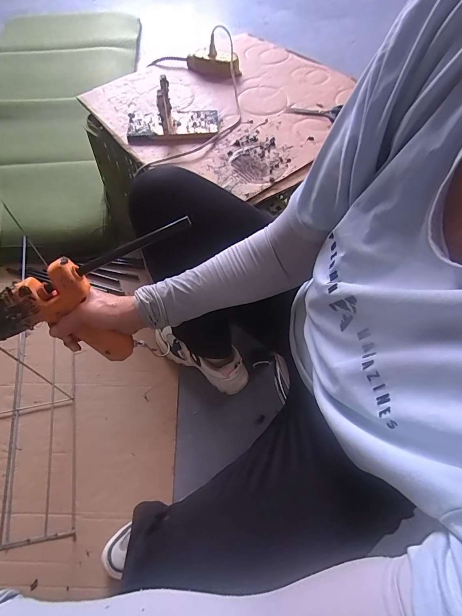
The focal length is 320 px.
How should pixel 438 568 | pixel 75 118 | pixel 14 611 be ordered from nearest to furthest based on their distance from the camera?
1. pixel 438 568
2. pixel 14 611
3. pixel 75 118

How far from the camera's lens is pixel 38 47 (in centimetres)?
149.8

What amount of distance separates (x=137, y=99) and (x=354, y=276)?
30.67 inches

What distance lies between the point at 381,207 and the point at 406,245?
3.7 cm

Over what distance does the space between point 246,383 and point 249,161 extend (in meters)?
0.49

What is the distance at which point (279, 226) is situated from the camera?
40.8 cm

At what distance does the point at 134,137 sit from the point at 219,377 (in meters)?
0.56

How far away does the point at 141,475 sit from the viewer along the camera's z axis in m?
0.67

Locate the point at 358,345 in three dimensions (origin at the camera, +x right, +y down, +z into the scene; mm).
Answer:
(106, 34, 283)

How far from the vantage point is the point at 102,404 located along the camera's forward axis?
0.74 meters

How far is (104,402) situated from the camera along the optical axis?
74.3 centimetres

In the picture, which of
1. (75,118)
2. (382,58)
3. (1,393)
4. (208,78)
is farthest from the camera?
(75,118)

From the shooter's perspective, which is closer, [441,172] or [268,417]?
[441,172]

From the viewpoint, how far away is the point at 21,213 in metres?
0.93

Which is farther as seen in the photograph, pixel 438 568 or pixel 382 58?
pixel 382 58

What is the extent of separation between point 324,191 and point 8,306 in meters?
0.38

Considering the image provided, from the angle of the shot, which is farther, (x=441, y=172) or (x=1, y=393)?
(x=1, y=393)

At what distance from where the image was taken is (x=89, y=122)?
0.79m

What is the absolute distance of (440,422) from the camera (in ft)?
0.64

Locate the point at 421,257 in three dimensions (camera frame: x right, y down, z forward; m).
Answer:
(0.139, -0.035, 0.255)

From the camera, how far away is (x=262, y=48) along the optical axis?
0.94 m

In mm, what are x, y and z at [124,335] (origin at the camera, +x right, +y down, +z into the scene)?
(-151, 41, 434)

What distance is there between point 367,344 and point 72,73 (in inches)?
70.54
